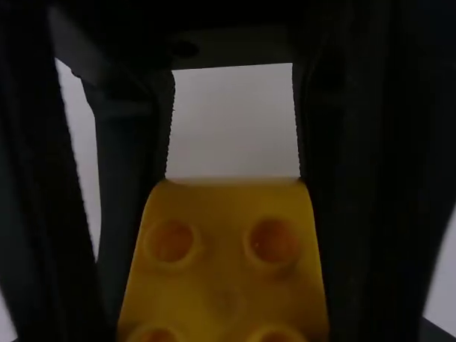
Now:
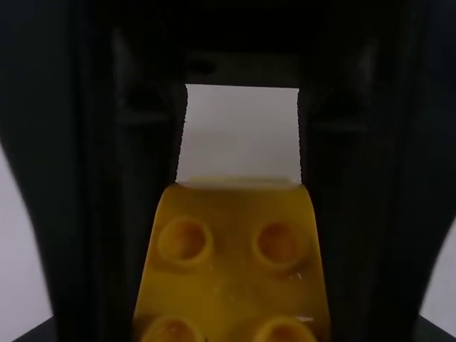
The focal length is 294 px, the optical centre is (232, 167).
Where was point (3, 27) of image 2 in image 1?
out of view
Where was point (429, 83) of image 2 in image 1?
moved
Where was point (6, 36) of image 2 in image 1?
out of view
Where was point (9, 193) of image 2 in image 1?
out of view
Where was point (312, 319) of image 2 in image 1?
on the gripper
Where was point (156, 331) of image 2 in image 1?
on the gripper
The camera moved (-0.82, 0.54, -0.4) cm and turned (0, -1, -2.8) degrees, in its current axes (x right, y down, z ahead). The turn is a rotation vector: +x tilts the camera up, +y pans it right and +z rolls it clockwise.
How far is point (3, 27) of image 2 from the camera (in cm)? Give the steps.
Match in image 1: out of view, so can't triangulate
Estimated depth ≈ 3.0 cm
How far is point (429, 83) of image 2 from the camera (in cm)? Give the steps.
Match in image 1: it moved, so can't triangulate
Estimated depth ≈ 3.1 cm
